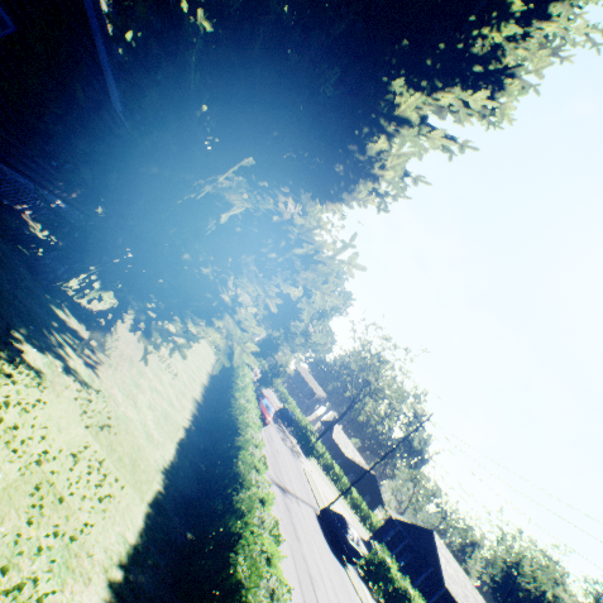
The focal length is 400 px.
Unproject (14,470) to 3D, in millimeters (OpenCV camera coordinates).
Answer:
(-4106, 2409, 6262)

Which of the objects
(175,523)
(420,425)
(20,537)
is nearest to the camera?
(20,537)

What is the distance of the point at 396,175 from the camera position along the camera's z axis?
1165 centimetres

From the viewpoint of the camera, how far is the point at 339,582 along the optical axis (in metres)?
21.6

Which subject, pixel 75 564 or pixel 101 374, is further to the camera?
pixel 101 374

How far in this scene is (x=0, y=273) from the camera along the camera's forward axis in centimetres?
985

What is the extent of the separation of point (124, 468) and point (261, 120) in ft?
30.5

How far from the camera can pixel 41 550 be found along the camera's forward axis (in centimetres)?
573

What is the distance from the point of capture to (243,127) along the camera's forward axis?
1131 cm

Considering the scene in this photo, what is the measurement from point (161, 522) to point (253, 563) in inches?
119

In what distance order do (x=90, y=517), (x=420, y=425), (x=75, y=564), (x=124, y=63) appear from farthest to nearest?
(x=420, y=425) > (x=124, y=63) > (x=90, y=517) > (x=75, y=564)

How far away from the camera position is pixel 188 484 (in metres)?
11.9

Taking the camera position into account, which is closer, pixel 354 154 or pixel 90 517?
pixel 90 517

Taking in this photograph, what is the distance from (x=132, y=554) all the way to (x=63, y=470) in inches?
73.9

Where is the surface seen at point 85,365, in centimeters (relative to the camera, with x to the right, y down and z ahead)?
(-547, 160, 1078)

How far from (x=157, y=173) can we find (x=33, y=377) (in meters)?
4.76

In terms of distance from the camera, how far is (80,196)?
15.7 metres

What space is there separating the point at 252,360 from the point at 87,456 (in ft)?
18.5

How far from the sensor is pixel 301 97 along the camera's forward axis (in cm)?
1243

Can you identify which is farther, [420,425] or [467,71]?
[420,425]

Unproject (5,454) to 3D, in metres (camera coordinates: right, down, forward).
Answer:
(-4.27, 2.19, 6.31)

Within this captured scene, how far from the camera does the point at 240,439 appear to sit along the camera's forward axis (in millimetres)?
13259

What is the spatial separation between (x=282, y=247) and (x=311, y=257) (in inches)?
35.7
